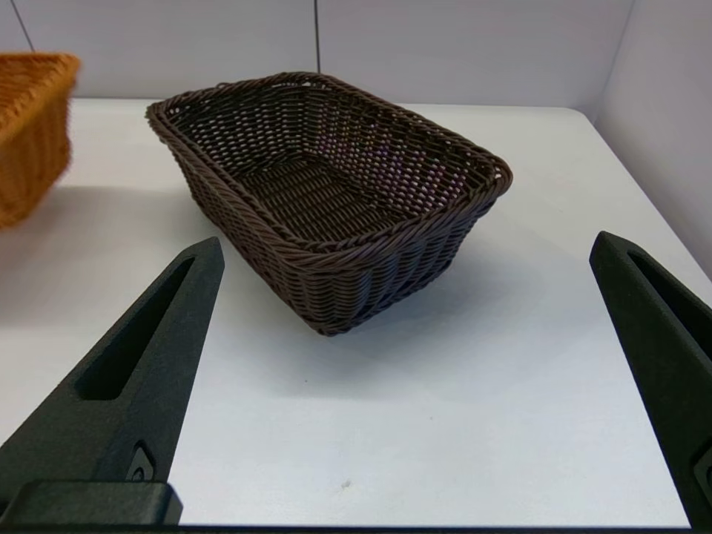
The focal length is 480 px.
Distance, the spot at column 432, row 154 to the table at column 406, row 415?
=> about 8.3 inches
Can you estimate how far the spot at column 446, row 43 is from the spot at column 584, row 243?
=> about 13.8 inches
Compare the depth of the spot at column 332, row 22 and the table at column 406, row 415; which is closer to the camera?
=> the table at column 406, row 415
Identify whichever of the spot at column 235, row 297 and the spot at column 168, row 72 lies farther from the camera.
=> the spot at column 168, row 72
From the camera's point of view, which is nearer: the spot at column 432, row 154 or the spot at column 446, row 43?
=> the spot at column 432, row 154
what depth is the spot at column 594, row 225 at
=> about 17.8 inches
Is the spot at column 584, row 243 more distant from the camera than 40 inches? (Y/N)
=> N
